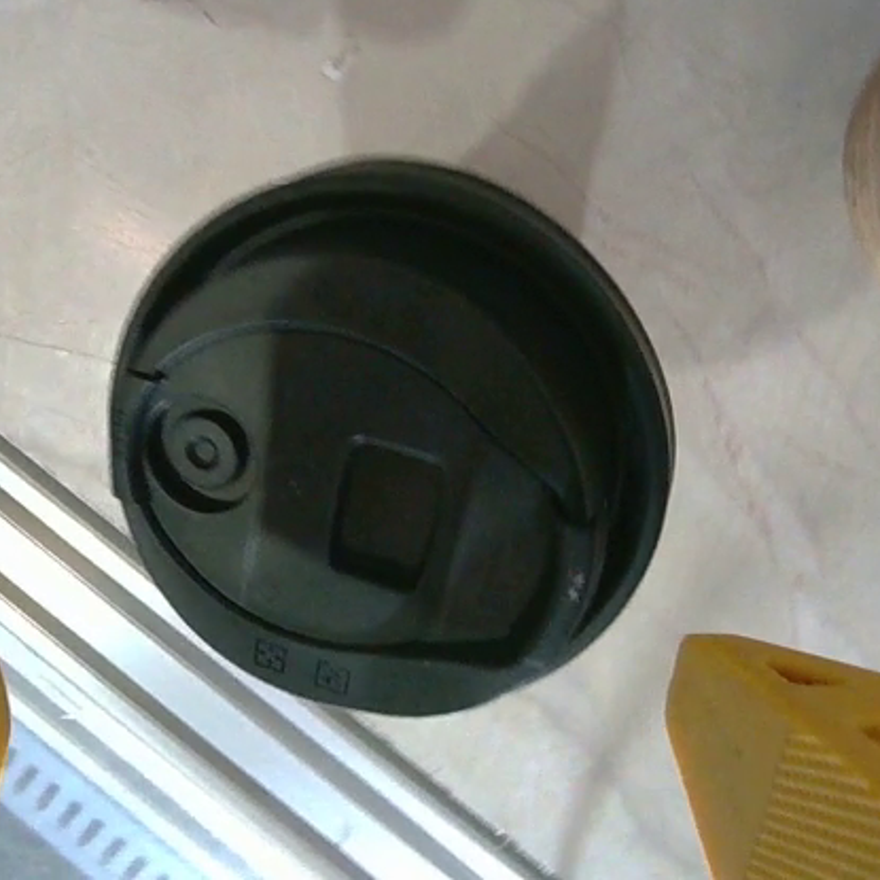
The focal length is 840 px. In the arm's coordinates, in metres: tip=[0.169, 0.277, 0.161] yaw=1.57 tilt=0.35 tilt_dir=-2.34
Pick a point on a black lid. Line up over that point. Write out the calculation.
Black lid: pixel (389, 408)
Going straight down, the gripper lands at: (382, 578)
Offset right in the picture ~ 0.001 m
Offset up in the picture ~ 0.025 m
Picture right, in the arm's axes = (cos(yaw), sin(yaw)) = (cos(1.57), sin(1.57)) = (0.001, 1.000)
Picture up, in the arm's axes = (-sin(yaw), cos(yaw)) = (-1.000, 0.001)
Move = offset right * picture right + offset up * picture up = 0.001 * (0.001, 1.000) + 0.025 * (-1.000, 0.001) = (-0.025, 0.001) m
Target = tip + move = (0.169, 0.277) + (-0.025, 0.001) = (0.144, 0.278) m
Length of the move = sqrt((-0.025)**2 + 0.001**2) = 0.025 m
Lined up to begin with (within 0.02 m)? 0.025 >= 0.02, so no
